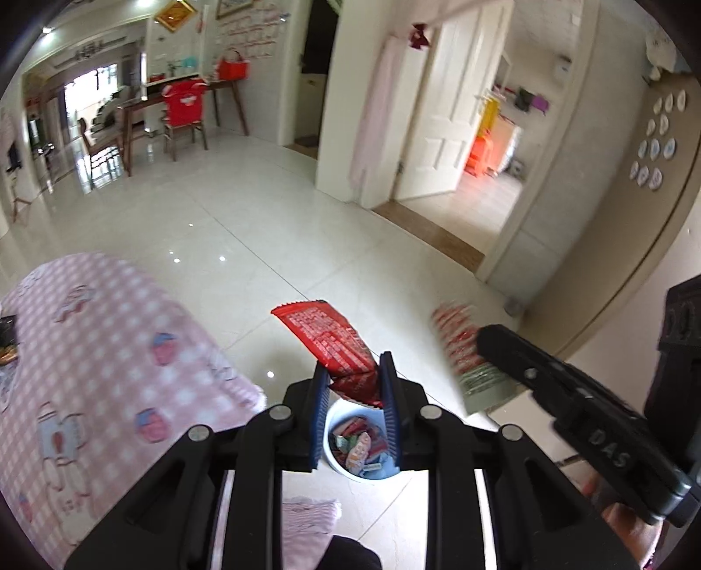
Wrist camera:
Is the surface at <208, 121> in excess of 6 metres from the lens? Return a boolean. False
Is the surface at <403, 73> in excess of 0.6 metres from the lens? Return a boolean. True
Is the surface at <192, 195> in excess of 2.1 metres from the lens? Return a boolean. False
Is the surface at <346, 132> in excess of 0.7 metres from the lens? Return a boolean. True
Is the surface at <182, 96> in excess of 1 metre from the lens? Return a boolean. True
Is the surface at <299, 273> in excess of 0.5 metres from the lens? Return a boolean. True
